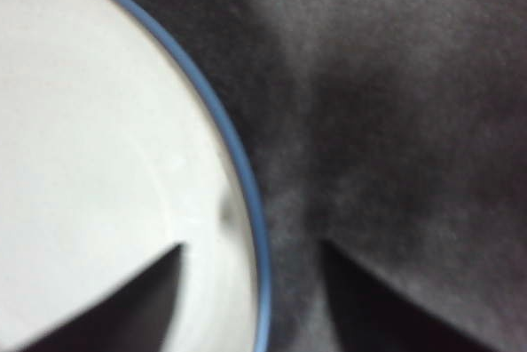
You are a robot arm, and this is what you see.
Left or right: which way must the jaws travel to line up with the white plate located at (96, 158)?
Confirmed: left.
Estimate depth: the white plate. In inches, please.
It's about 6 in away.
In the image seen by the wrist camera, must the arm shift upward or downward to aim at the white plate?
That's a move up.
